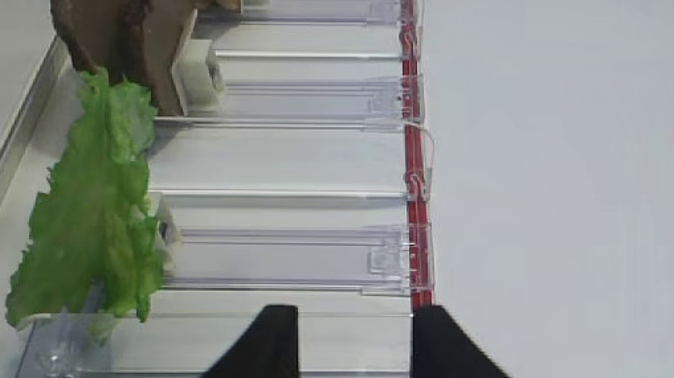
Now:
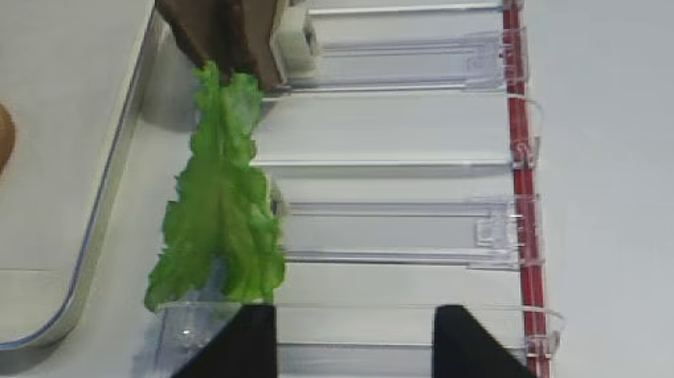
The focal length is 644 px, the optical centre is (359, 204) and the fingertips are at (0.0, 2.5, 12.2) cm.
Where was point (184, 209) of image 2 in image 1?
[56, 204]
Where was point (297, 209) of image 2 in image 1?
[188, 236]
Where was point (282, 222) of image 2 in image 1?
[172, 248]
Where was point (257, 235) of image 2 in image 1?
[135, 236]
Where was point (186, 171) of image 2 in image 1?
[61, 162]
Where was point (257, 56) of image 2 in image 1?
[156, 81]
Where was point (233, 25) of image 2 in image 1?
[132, 46]
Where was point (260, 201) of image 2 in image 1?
[140, 200]
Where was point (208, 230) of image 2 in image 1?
[86, 246]
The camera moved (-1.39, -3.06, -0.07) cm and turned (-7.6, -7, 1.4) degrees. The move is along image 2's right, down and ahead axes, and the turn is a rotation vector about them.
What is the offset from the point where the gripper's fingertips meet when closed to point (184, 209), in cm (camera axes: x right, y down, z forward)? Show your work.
Same point in image 1: (56, 204)
Lens distortion: small
Corrected for the turn = (56, 204) rotated by (7.6, 7, -1.4) degrees = (144, 126)
Parallax in y = 126 - 209 = -83 px
Pixels from centre = 126 - 204 = -78 px
Depth = (focal length * move down - pixels from centre * move ahead) / parallax = (644 * (-3.06) - (-78) * (-0.07)) / (-83) = (-1970.64 - 5.46) / (-83) = -1976.1 / (-83) = 23.8 cm
Right of the camera = (x - centre x) * depth / focal length = (184 - 359) * 23.8 / 644 = -6.5 cm
Down from the camera = (y - centre y) * depth / focal length = (209 - 204) * 23.8 / 644 = 0.2 cm
Offset = (right, down, depth) - fingertips = (-6.5, 0.2, 23.8) - (0.0, 2.5, 12.2) = (-6.5, -2.3, 11.6) cm
Would closing now pinch that exact spot? no
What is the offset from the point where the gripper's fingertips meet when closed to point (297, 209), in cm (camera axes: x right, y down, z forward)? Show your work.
Same point in image 1: (188, 236)
Lens distortion: small
Corrected for the turn = (188, 236) rotated by (7.6, 7, -1.4) degrees = (270, 154)
Parallax in y = 154 - 209 = -55 px
Pixels from centre = 154 - 204 = -50 px
Depth = (focal length * move down - pixels from centre * move ahead) / parallax = (644 * (-3.06) - (-50) * (-0.07)) / (-55) = (-1970.64 - 3.5) / (-55) = -1974.14 / (-55) = 35.9 cm
Right of the camera = (x - centre x) * depth / focal length = (297 - 359) * 35.9 / 644 = -3.5 cm
Down from the camera = (y - centre y) * depth / focal length = (209 - 204) * 35.9 / 644 = 0.3 cm
Offset = (right, down, depth) - fingertips = (-3.5, 0.3, 35.9) - (0.0, 2.5, 12.2) = (-3.5, -2.2, 23.7) cm
Would closing now pinch that exact spot? no
